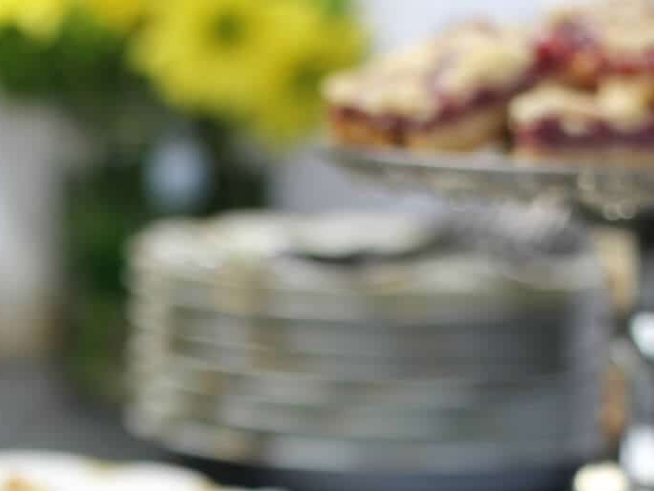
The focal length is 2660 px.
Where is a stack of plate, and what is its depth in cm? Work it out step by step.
Location: (370, 353)
Edges: (135, 330), (602, 376)
Size in the image = √((602 - 135)² + (376 - 330)²) = 469 px
Real size ≈ 20.5 cm
Distance from the camera = focal length × real size / size in the image = 2660 × 20.5 / 469 = 116.3 cm
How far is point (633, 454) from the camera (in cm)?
106.2
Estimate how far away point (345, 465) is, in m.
1.156
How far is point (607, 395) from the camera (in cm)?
121.3
